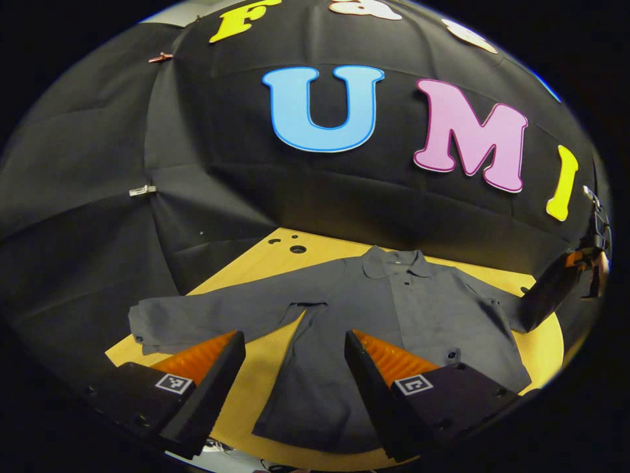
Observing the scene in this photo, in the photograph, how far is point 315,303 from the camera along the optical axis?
0.424 meters

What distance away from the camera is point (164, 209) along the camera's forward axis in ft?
2.116

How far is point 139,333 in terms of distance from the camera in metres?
0.243

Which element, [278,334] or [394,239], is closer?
[278,334]

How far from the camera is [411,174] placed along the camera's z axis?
1.612 ft

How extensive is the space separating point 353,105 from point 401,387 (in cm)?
58.9

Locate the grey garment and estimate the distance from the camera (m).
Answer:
(402,309), 0.406 m

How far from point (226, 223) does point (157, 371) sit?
78.6 centimetres

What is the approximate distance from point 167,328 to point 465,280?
0.742 metres

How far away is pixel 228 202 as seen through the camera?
0.757 meters

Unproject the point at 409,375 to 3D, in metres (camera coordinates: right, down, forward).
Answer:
(0.053, 0.083, 0.080)

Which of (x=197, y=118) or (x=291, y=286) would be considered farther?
(x=197, y=118)

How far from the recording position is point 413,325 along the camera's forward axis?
354 mm

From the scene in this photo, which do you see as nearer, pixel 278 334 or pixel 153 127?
pixel 278 334

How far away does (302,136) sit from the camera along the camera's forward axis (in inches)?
20.59

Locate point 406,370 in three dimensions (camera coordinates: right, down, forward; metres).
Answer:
(0.054, 0.083, 0.087)

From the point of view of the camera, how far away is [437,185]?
0.480 meters

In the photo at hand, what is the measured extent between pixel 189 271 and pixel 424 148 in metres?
0.944
